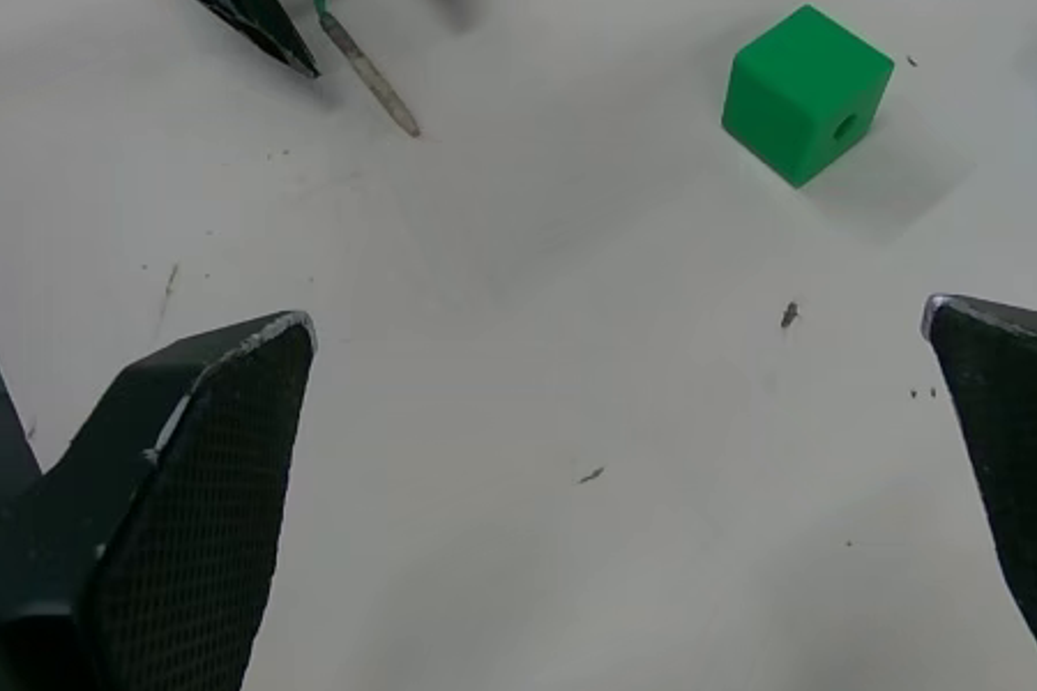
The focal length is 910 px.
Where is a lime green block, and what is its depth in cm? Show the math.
Position in the image: (807, 84)
Endpoints: (756, 152), (849, 32)
Span in pixels = √((849 − 756)² + (152 − 32)²) = 152 px
Physical span ≈ 3.8 cm
Distance from the camera = focal length × physical span ÷ span in pixels = 910 × 3.8 ÷ 152 = 22.8 cm
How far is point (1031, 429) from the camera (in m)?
0.083
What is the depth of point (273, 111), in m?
0.257
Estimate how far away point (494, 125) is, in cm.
25.2
